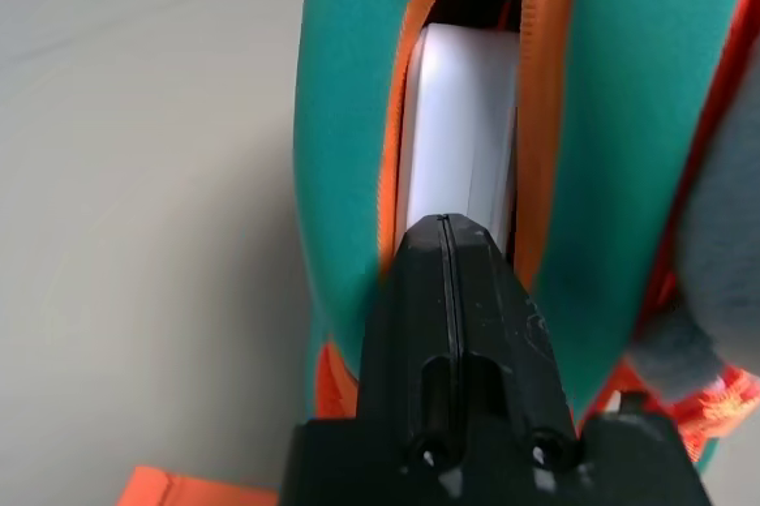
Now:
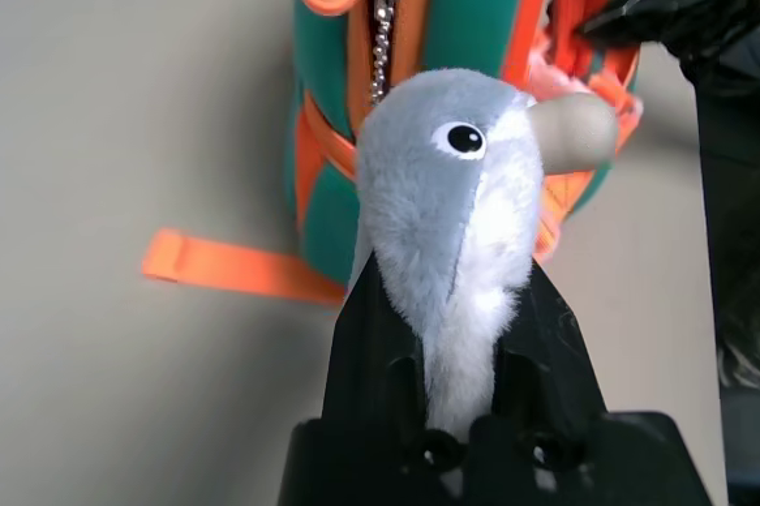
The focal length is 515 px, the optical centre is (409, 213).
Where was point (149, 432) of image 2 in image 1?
out of view
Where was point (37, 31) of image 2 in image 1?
[23, 204]
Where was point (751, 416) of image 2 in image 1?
out of view
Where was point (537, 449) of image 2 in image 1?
on the gripper
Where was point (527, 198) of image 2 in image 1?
moved
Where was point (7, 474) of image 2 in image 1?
out of view
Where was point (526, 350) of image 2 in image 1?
on the gripper
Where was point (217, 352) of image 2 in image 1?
out of view
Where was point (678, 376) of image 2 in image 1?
out of view
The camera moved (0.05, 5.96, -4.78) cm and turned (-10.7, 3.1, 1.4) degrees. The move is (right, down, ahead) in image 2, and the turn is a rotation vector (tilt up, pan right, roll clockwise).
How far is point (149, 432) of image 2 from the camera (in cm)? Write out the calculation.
Match in image 1: out of view, so can't triangulate
Estimated depth ≈ 19.9 cm
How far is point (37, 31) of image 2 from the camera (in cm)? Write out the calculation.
Match in image 1: (23, 204)
Lens distortion: small
With the camera's turn undone = (23, 204) rotated by (10.7, -3.1, -1.4) degrees = (-32, 114)
Disparity in y = 114 − 31 = 83 px
Pixels from centre = 114 − 213 = -99 px
Depth = (focal length × move down − pixels from centre × move ahead) ÷ disparity = (515 × 5.96 − (-99) × (-4.78)) ÷ 83 = (3069.4 − 473.22) ÷ 83 = 2596.18 ÷ 83 = 31.3 cm
